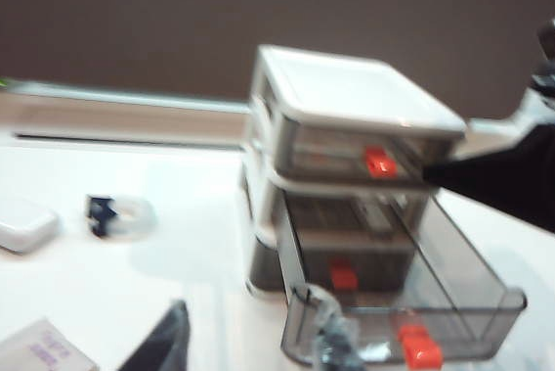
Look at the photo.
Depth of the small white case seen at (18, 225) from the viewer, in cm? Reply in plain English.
Close to 33.4 cm.

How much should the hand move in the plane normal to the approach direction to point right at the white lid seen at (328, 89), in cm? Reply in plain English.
To line the gripper up with the white lid seen at (328, 89) in its own frame, it should move 3.1 cm right and 5.1 cm down.

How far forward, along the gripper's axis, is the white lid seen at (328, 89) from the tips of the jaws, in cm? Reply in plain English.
25.0 cm or so.

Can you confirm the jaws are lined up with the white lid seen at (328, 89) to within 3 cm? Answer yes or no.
No.

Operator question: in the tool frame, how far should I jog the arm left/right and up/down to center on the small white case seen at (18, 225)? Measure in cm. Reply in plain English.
The alignment correction needed for the small white case seen at (18, 225) in gripper coordinates is 20.2 cm left and 13.9 cm down.

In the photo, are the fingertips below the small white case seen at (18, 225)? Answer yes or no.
Yes.

